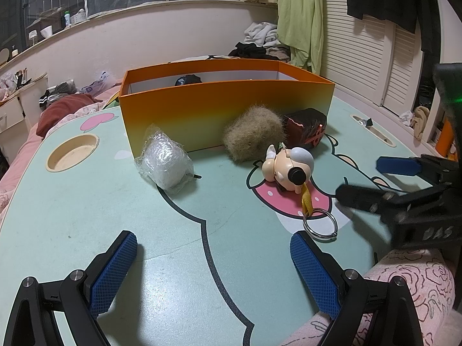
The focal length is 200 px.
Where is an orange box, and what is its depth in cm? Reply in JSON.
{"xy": [193, 115], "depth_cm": 16.1}
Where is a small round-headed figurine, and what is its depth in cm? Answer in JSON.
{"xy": [289, 167], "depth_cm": 13.0}
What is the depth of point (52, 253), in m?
0.10
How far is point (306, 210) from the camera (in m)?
0.13
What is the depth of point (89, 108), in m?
0.72
